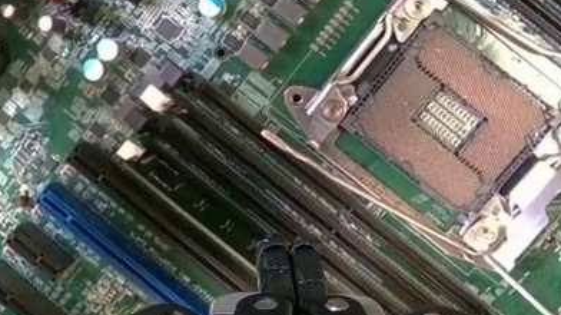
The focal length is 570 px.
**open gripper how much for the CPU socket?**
6.1 cm

